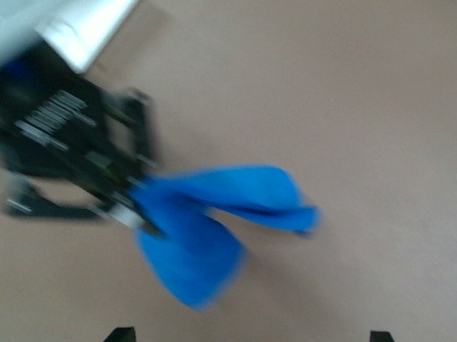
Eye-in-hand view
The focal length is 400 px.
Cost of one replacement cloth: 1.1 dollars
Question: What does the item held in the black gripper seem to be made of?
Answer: It seems to be made of soft fabric.

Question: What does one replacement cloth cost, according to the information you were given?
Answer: One replacement cloth costs 1.1 dollars.

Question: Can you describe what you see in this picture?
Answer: A black robotic gripper at the left holds a bright blue cloth above a plain beige surface, with a pale object in the top left corner and the image somewhat blurred.

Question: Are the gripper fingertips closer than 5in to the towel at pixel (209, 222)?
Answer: no

